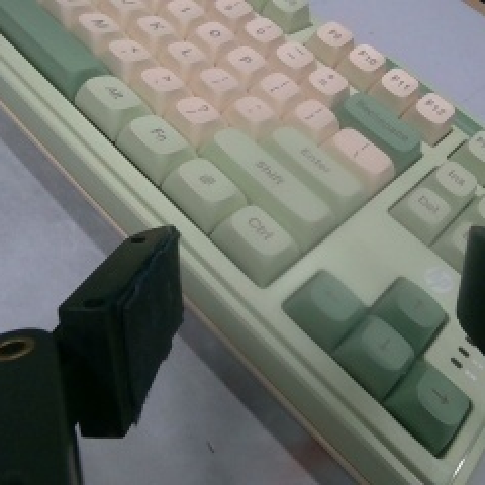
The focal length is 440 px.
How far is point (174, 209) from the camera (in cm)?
13.5
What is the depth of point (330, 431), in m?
0.117
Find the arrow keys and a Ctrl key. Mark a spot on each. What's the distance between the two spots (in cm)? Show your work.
Arrow keys: pixel (384, 344), depth ≈ 11.9 cm
Ctrl key: pixel (257, 243), depth ≈ 12.8 cm
Difference in the image plane ≈ 4.4 cm
Depth difference = 12.8 − 11.9 = 0.9 cm
Total distance = √(difference in the image plane² + depth difference²) = √(4.4² + 0.9²) = 4.5 cm
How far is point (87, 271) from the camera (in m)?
0.138
